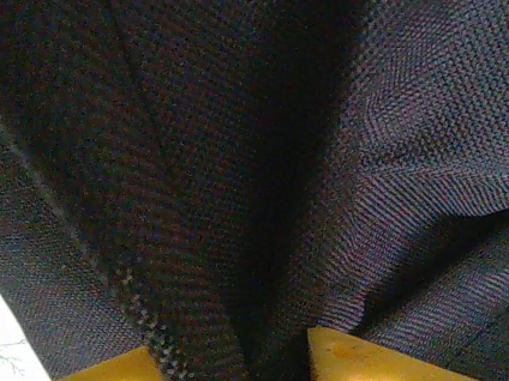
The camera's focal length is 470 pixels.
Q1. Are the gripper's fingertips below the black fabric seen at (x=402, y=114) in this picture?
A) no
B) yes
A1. B

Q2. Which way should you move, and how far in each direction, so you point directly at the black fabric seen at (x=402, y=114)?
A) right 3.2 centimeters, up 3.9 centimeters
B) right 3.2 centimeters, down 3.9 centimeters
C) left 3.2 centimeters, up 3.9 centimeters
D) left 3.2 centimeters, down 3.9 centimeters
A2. A

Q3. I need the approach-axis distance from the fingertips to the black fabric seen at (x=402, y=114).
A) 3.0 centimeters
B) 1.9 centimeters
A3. A

